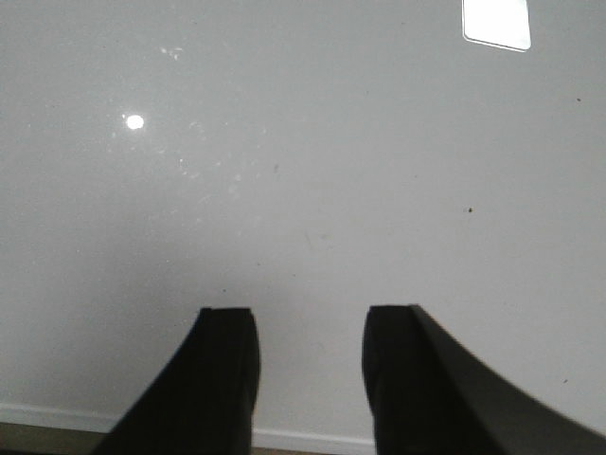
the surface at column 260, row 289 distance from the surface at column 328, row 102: 0.159 m.
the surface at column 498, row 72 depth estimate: 0.410 m.
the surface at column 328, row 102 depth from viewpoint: 0.371 m.
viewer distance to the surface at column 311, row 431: 0.282 m.
